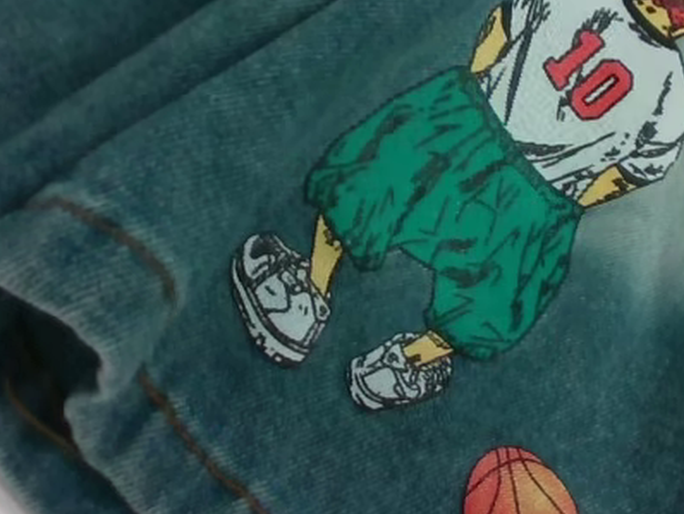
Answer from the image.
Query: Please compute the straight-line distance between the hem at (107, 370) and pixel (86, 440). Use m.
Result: About 0.023 metres apart.
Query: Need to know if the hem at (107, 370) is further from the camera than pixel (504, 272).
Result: nope
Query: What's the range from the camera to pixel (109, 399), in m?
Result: Somewhere near 0.164 metres.
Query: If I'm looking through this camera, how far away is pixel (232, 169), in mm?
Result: Somewhere near 170 millimetres.
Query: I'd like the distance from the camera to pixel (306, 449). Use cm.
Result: 19.1 centimetres from the camera.
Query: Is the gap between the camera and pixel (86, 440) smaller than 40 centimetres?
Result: yep
